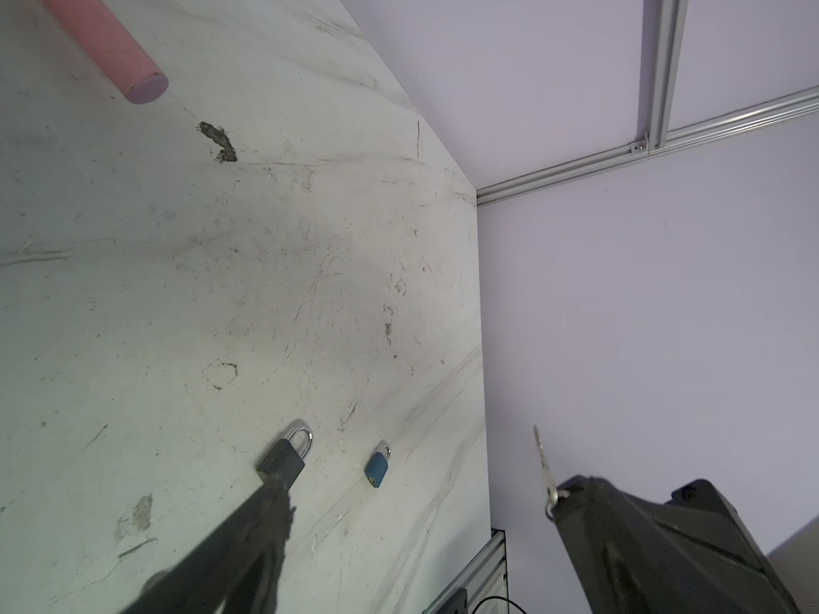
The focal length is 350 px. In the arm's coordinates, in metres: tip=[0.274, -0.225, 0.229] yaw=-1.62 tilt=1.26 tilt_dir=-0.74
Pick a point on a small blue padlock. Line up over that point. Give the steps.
Small blue padlock: at (378, 467)
Spot straight below the gripper: (79, 474)
Gap right in the image ≈ 0.248 m
Gap up in the image ≈ -0.012 m (as if seen from straight overhead; perspective puts the point's pixel above the landing spot)
Image right, in the arm's axes = (cos(yaw), sin(yaw)) = (cos(-1.62), sin(-1.62)) = (-0.049, -0.999)
Image up, in the arm's axes = (-sin(yaw), cos(yaw)) = (0.999, -0.049)
Move = gap right × image right + gap up × image up = 0.248 × (-0.049, -0.999) + (-0.012) × (0.999, -0.049) = (-0.024, -0.247) m
Goal = tip + move = (0.274, -0.225) + (-0.024, -0.247) = (0.250, -0.472) m
Length of the move = √((-0.024)² + (-0.247)²) = 0.248 m
Lined up before moving (within 0.02 m)? 0.248 ≥ 0.02, so no
